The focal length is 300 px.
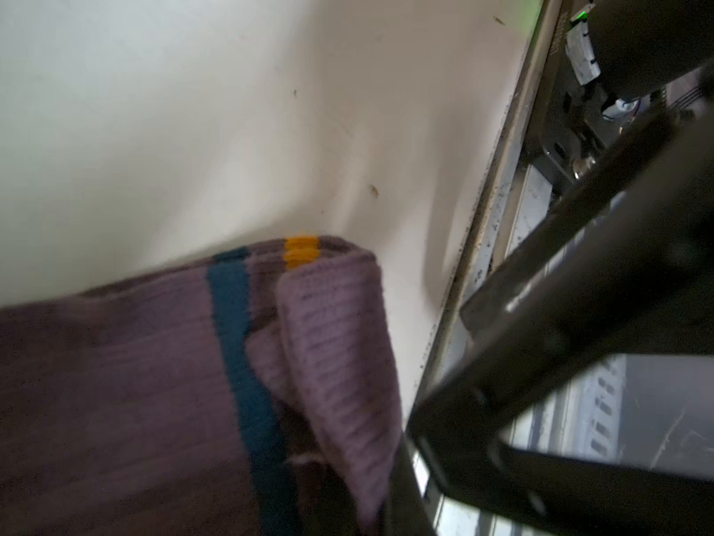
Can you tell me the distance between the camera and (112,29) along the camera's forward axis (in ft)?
0.289

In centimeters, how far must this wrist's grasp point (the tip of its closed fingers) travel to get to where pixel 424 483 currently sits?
3.5

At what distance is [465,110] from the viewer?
0.488ft

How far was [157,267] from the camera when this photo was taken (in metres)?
0.085

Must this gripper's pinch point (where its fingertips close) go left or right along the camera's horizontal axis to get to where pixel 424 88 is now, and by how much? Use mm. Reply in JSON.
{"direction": "right", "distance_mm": 28}

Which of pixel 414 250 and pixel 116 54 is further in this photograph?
pixel 414 250

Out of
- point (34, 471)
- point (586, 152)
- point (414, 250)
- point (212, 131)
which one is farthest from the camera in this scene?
point (586, 152)

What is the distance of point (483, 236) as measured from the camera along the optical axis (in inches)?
5.52

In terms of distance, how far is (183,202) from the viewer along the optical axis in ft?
0.294

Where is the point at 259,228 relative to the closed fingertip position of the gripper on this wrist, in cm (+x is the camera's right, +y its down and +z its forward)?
(-3.5, -6.3, 0.3)

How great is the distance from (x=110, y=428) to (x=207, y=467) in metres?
0.025

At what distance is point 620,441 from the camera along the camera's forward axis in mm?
160

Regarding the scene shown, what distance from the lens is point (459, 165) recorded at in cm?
14.2

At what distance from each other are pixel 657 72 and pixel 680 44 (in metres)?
0.014

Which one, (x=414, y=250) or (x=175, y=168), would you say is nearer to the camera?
(x=175, y=168)

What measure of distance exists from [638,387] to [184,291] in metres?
0.246

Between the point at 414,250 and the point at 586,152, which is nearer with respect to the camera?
the point at 414,250

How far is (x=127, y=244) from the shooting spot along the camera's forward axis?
0.083 metres

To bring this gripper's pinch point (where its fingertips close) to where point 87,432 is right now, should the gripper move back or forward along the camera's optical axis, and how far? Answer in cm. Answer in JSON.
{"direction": "back", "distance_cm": 1.9}

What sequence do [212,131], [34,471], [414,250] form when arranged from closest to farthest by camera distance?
[34,471], [212,131], [414,250]

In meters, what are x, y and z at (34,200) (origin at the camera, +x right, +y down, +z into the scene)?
(-0.078, -0.015, 0.077)

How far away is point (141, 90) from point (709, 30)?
0.238m

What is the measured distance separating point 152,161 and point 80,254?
0.096ft

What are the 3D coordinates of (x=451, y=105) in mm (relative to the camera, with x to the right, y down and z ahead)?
(47, -75, 145)

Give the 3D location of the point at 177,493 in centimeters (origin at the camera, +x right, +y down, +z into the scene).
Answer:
(-4.6, 5.5, 8.0)

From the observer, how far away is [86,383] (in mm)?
76

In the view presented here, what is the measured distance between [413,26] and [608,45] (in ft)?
0.383
